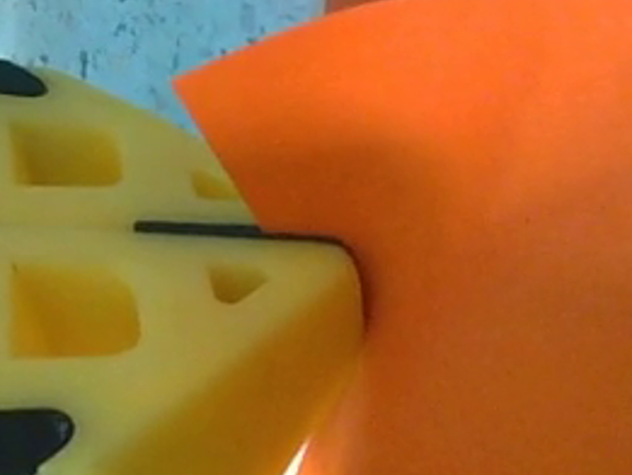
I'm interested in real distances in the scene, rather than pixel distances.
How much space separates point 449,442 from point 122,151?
4.2 cm

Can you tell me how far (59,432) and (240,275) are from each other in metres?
0.025

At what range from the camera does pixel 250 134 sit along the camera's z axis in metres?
0.081

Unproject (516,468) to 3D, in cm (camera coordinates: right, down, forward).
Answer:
(1.7, 2.0, 8.3)

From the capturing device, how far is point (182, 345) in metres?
0.076

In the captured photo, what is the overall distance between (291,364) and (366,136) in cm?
2.2

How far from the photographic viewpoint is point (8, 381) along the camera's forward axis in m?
0.069

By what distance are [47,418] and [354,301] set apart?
3.5cm

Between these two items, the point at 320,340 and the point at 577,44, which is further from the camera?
the point at 320,340

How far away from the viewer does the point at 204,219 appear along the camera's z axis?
8.9 cm

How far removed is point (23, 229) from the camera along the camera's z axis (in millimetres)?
81

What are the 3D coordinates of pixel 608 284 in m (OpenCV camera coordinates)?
(0.022, 0.004, 0.072)

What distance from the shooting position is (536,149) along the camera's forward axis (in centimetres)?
7.2

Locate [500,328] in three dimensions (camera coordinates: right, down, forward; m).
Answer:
(0.015, 0.008, 0.080)

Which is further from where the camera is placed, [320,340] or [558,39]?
[320,340]

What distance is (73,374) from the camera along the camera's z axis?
0.232ft

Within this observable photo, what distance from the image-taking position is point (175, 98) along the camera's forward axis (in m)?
0.121

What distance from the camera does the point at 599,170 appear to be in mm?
70
